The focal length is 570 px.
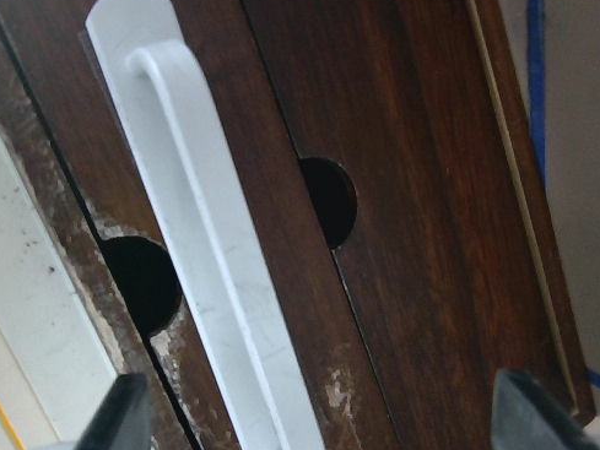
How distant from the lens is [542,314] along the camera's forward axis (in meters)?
0.28

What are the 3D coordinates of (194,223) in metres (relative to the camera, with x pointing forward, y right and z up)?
(0.196, -0.036, 0.000)

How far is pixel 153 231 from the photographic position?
20.0 cm

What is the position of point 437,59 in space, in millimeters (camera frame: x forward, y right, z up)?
(243, 57, 69)

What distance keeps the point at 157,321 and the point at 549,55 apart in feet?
0.62

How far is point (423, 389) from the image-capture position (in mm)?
257

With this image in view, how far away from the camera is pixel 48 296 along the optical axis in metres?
0.20

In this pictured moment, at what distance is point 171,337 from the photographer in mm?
207

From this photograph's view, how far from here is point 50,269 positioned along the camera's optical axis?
0.638ft

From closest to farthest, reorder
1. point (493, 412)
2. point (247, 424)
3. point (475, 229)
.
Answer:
point (493, 412)
point (247, 424)
point (475, 229)

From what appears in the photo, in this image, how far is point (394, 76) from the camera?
236 millimetres

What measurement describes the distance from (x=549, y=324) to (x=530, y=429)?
0.18 metres

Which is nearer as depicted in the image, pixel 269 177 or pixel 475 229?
pixel 269 177

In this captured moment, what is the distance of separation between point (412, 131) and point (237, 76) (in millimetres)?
79

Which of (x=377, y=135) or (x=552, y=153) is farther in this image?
(x=552, y=153)

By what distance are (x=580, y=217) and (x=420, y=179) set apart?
7.9cm

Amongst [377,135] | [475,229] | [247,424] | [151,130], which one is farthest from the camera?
[475,229]

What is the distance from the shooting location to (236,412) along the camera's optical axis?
0.703 ft

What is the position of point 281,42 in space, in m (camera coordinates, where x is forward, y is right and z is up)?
(0.216, -0.007, 0.068)

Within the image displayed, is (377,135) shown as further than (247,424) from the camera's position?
Yes

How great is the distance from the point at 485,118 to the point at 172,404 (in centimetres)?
17.8

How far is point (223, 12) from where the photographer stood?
0.674 ft
